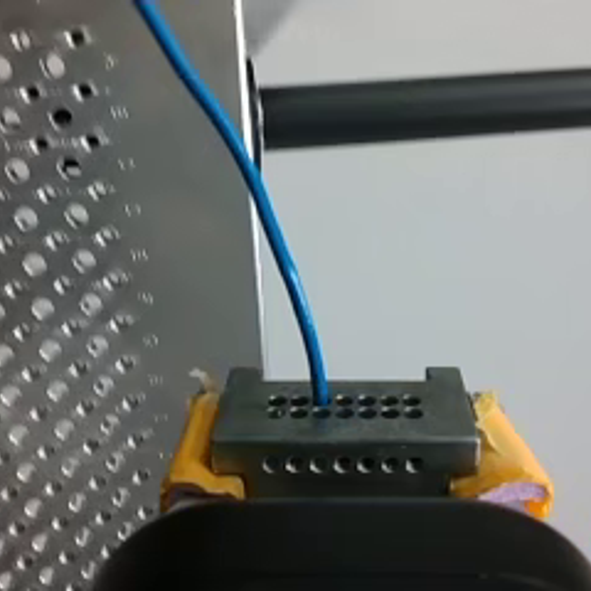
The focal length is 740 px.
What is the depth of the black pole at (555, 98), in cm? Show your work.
Real size ≈ 2.5 cm
Opposite edges: (554, 73), (558, 127)
Size in pixels = sqrt((558 - 554)^2 + (127 - 73)^2) = 54 px
Depth = focal length * real size / size in pixels = 740 * 2.5 / 54 = 34.3 cm
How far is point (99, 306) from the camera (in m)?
0.33
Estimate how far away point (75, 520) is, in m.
0.36
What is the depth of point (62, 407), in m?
0.34
